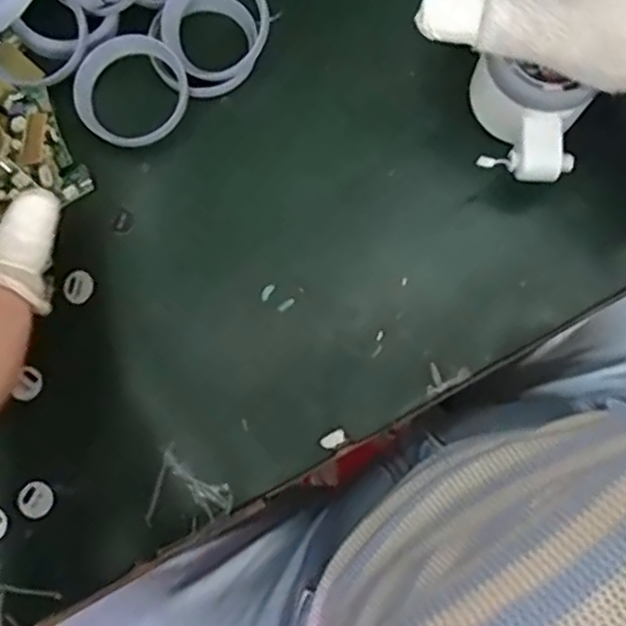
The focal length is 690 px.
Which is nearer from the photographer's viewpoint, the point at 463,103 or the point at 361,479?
the point at 463,103

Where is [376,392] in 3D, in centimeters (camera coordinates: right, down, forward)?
(3.1, 3.9, 34.5)

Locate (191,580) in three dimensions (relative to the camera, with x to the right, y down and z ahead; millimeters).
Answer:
(-85, 187, 484)

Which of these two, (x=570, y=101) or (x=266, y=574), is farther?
(x=266, y=574)

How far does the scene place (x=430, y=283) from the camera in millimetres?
356

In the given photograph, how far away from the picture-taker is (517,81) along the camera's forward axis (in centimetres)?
32.2

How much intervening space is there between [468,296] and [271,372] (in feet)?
0.350

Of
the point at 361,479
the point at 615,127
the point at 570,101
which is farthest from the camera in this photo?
the point at 361,479

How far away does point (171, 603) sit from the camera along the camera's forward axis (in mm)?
481

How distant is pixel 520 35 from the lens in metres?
0.303

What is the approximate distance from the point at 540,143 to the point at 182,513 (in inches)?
9.74

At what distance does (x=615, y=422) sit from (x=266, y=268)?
193mm

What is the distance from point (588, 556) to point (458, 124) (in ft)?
0.771

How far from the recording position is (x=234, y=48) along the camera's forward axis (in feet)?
1.255

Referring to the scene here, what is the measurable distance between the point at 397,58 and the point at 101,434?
257 mm

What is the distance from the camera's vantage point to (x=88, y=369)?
353mm

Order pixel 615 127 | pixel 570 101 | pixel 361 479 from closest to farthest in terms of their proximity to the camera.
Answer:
pixel 570 101, pixel 615 127, pixel 361 479

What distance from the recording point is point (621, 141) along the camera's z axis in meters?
0.352

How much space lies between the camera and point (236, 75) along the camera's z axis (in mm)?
378

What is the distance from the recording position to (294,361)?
351 mm

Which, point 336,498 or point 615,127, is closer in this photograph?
point 615,127

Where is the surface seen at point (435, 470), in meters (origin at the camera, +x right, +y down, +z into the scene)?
(0.069, 0.089, 0.395)

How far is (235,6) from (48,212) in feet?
0.538
